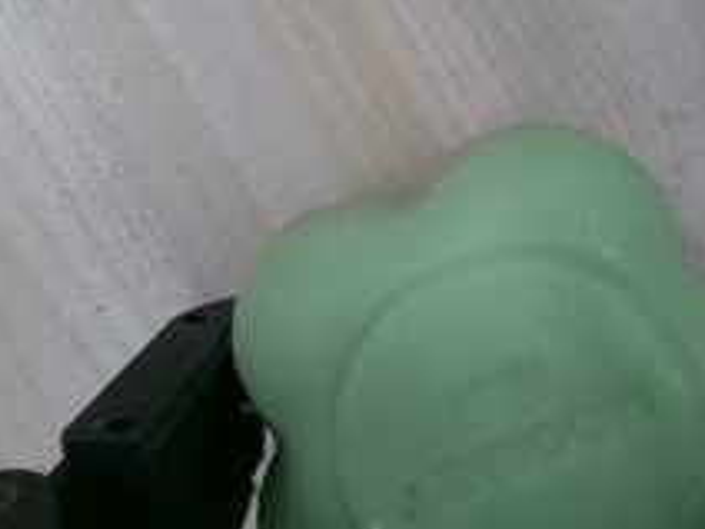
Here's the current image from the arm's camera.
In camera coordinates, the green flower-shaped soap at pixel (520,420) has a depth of 6.1 centimetres.
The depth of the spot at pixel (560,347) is 6.0 centimetres.
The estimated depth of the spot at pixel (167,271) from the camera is 11.2 centimetres.
